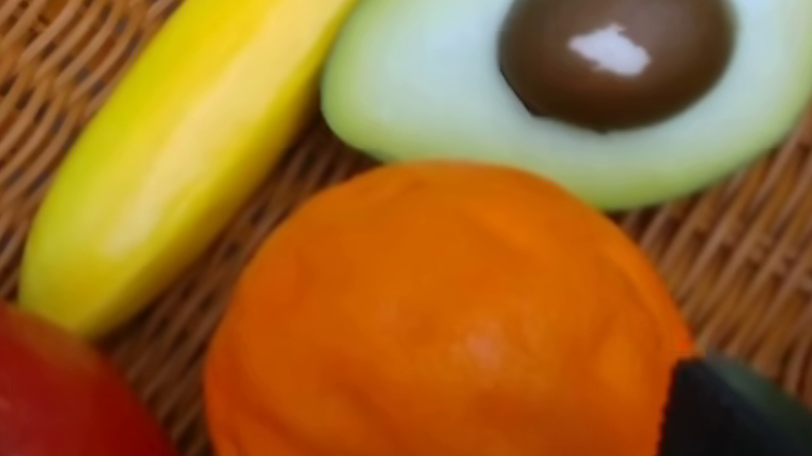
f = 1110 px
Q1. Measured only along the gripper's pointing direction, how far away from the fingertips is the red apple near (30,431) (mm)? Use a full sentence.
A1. Counting only the direction the gripper points, the red apple near (30,431) is ahead of the jaw tips by 19 mm.

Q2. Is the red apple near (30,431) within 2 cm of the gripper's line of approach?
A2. no

